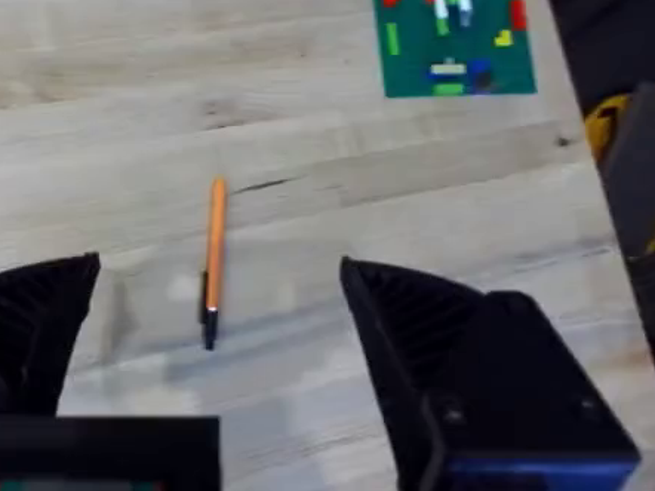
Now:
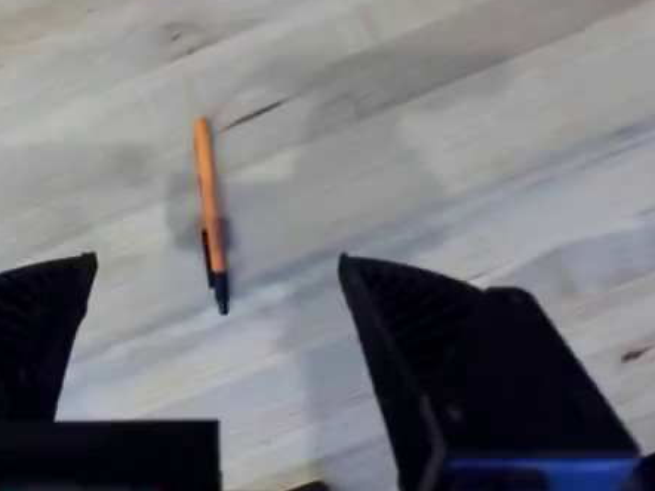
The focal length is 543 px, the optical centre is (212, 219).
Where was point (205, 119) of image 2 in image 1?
[223, 180]
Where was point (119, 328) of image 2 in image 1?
[111, 349]
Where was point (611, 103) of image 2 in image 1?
[519, 233]
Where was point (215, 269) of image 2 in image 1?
[209, 306]
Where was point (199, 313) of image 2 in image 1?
[184, 347]
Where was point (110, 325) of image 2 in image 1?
[97, 347]
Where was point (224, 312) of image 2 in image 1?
[209, 348]
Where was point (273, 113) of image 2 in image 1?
[277, 187]
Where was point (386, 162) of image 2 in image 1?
[359, 244]
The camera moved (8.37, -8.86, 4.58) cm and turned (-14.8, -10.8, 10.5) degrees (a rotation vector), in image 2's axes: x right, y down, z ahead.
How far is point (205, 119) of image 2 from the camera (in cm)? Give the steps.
Match in image 1: (223, 180)
Lens distortion: small
With the camera's turn undone = (223, 180) rotated by (14.8, 10.8, -10.5) degrees = (309, 20)
Shift in x = 309 - 205 = 104 px
Pixels from centre = 309 - 212 = 97 px
Depth = (focal length * move right - pixels from centre * move ahead) / shift = (543 * 8.37 - 97 * 4.58) / 104 = (4544.91 - 444.26) / 104 = 4100.65 / 104 = 39.4 cm
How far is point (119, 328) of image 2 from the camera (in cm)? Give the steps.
Match in image 1: (111, 349)
Lens distortion: small
With the camera's turn undone = (111, 349) rotated by (14.8, 10.8, -10.5) degrees = (228, 212)
Shift in y = 212 - 328 = -116 px
Pixels from centre = 212 - 219 = -7 px
Depth = (focal length * move down - pixels from centre * move ahead) / shift = (543 * (-8.86) - (-7) * 4.58) / (-116) = (-4810.98 - (-32.06)) / (-116) = -4778.92 / (-116) = 41.2 cm
